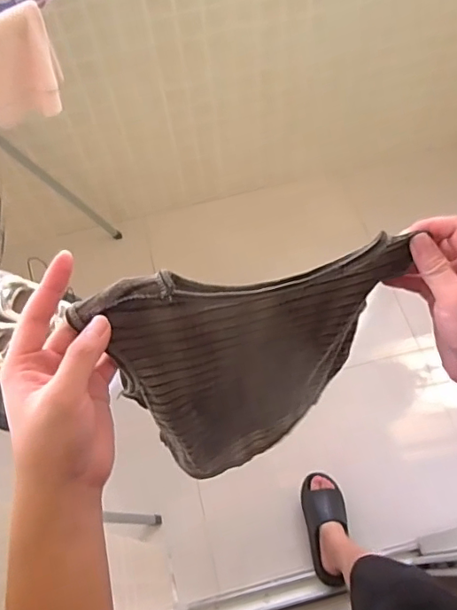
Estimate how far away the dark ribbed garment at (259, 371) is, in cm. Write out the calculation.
Edges: (66, 320), (412, 261)
Actual size ≈ 35.1 cm
Apparent size = sqrt((412 - 66)^2 + (320 - 261)^2) = 351 px
Focal length ≈ 520 px
Distance from the camera = focal length * actual size / apparent size = 520 * 35.1 / 351 = 52.0 cm
